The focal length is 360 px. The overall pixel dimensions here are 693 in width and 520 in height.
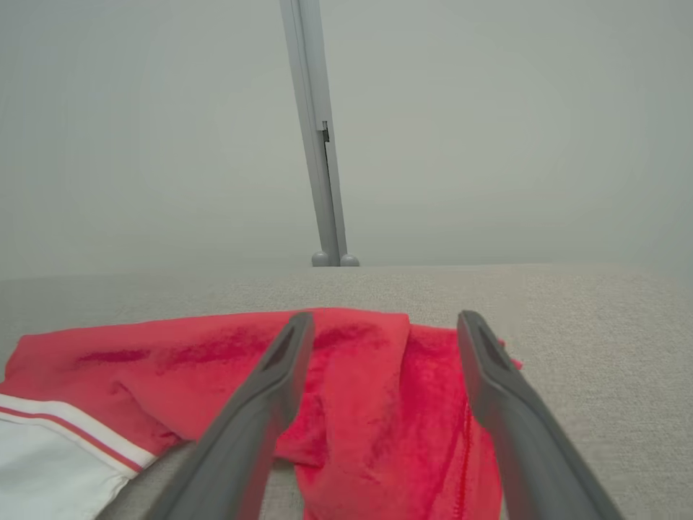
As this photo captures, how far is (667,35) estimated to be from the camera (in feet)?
1.65

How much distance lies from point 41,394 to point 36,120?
0.74 meters

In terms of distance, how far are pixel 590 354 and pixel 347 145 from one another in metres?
0.53

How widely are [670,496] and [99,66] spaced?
95.6cm

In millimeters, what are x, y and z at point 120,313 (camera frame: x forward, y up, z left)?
(403, -58, 244)

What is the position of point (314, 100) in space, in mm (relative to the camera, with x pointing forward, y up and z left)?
(663, 282, 56)

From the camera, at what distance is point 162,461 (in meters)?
0.23

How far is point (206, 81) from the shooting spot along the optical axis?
680 mm

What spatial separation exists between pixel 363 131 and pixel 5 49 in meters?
0.68

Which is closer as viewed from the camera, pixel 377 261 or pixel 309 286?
pixel 309 286

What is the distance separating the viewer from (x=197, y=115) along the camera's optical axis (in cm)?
71.1

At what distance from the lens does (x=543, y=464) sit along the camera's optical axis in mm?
57

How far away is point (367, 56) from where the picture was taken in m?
0.60

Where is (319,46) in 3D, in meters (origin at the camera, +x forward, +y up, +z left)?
(0.616, 0.350, 0.044)

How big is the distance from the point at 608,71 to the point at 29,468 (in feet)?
2.66

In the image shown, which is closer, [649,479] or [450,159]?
[649,479]

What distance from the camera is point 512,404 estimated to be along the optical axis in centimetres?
6.9

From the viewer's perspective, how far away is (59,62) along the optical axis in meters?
0.71

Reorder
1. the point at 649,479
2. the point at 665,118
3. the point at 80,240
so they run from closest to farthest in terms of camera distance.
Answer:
the point at 649,479
the point at 665,118
the point at 80,240

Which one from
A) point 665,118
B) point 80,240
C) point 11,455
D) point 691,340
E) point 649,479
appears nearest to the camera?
point 649,479

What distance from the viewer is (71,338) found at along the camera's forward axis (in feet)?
0.93

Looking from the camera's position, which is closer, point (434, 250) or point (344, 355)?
point (344, 355)

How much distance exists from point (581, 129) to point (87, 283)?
0.79 meters
